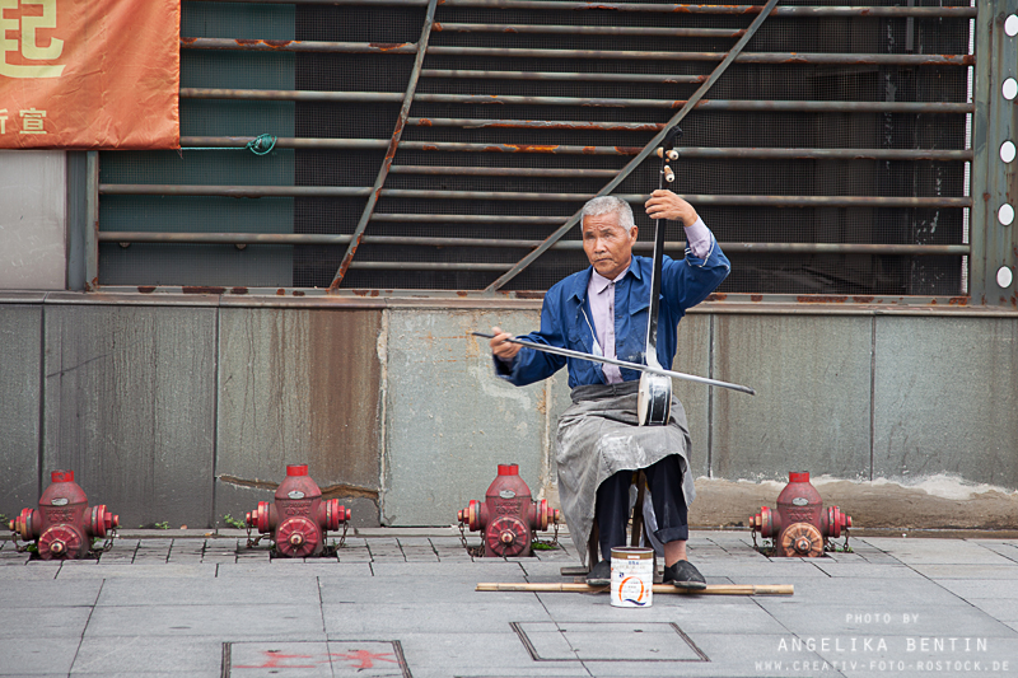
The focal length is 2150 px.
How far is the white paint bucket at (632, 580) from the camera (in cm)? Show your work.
Opposite edges: (632, 546), (632, 607)
True span ≈ 24.7 cm
Span in the image = 607 − 546 = 61 px
Depth = focal length × true span / span in the image = 2150 × 24.7 / 61 = 870.6 cm
